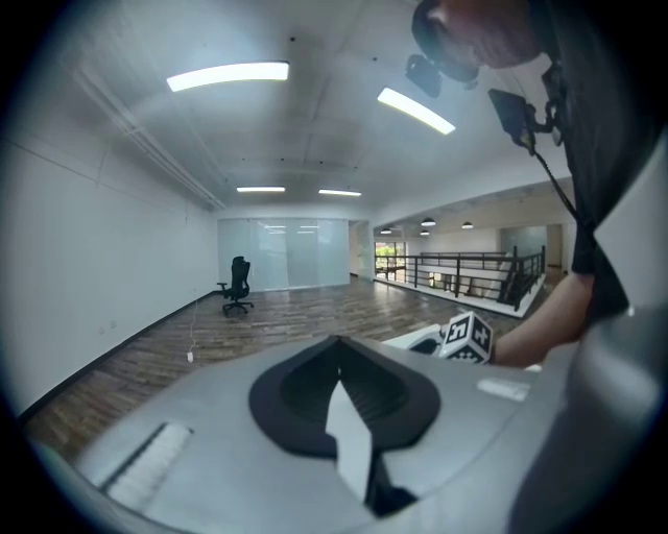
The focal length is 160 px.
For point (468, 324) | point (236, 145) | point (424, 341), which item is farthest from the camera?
point (236, 145)

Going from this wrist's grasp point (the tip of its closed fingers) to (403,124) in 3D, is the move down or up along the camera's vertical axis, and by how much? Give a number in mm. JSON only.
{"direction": "up", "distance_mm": 2674}

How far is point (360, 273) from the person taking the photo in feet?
18.872

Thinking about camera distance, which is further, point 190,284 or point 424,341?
point 190,284

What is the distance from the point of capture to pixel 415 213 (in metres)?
3.627

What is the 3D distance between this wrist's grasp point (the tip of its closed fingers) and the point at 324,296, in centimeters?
372.7

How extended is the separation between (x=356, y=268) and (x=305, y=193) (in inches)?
126.81

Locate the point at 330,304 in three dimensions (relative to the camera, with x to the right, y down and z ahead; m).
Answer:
(-0.077, 0.850, 3.233)

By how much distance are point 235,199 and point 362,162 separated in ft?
12.179

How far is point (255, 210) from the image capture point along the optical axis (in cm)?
419.7

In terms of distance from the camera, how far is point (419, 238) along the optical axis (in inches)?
200.56

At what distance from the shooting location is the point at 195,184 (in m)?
2.264

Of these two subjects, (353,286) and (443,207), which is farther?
(353,286)

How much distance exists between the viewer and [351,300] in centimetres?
335.5

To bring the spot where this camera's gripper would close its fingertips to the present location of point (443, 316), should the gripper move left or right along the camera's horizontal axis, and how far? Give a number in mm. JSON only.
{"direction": "right", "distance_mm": 1754}

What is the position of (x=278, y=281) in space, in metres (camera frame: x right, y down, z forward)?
(-1.630, 0.517, 4.450)

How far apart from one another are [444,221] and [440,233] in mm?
397

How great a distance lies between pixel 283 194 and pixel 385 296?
4.048 meters

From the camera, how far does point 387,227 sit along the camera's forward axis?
5.043 m

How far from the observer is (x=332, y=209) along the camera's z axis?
489.9cm

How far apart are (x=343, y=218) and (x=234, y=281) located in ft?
12.109

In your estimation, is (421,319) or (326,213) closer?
(421,319)

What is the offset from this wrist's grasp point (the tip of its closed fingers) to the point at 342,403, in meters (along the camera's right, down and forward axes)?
(0.015, 0.305, 0.216)

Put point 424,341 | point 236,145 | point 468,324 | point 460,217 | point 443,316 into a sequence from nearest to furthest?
1. point 468,324
2. point 424,341
3. point 443,316
4. point 236,145
5. point 460,217

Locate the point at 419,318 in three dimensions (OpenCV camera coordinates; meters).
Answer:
(1.339, 0.873, 2.242)

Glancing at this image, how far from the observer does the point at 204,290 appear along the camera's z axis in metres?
3.321

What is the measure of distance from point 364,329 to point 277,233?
3.613 metres
